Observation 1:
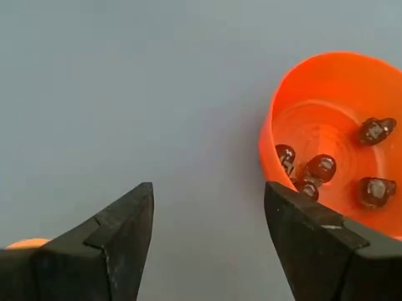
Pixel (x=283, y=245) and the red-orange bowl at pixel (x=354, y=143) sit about 148 mm from each other.
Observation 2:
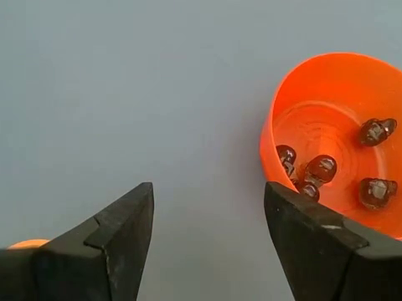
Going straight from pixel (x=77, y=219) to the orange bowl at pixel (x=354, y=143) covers 205 mm.
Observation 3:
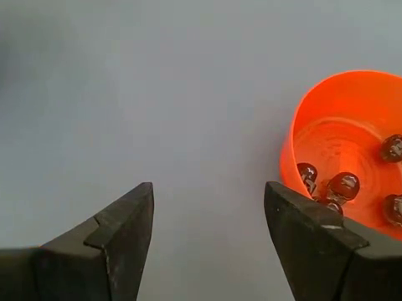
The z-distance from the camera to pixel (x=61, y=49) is 225 mm.
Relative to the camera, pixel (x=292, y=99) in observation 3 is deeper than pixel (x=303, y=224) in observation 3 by 141 mm.
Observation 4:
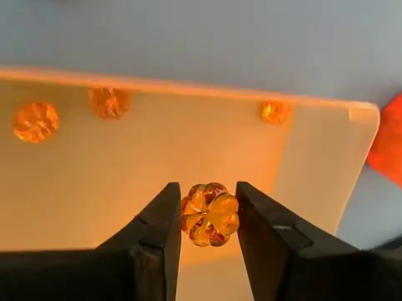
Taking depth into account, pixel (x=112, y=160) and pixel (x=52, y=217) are 56 mm apart.
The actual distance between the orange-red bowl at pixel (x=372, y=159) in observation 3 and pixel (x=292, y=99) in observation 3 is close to 74 mm.
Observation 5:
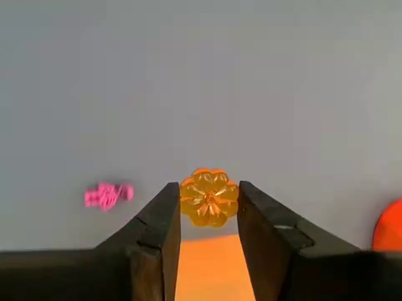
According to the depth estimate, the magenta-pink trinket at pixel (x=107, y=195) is 195 mm from the camera.
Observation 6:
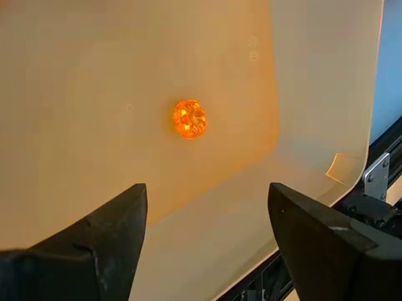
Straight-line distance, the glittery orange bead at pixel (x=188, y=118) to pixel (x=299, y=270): 107 mm.
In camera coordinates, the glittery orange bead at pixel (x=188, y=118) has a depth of 169 mm.
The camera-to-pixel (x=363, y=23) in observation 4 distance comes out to 243 mm.
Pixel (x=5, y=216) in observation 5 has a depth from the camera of 180 mm.
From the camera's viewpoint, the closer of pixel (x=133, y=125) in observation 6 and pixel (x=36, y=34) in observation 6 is pixel (x=36, y=34) in observation 6.
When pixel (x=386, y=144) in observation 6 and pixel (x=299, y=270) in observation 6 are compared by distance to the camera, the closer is pixel (x=299, y=270) in observation 6.
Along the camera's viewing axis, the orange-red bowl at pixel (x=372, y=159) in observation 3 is 209 mm out.
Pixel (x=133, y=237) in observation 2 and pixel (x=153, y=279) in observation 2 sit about 108 mm from each other.
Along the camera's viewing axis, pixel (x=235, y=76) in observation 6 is 186 mm out.
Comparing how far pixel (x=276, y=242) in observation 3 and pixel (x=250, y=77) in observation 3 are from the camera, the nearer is pixel (x=276, y=242) in observation 3.
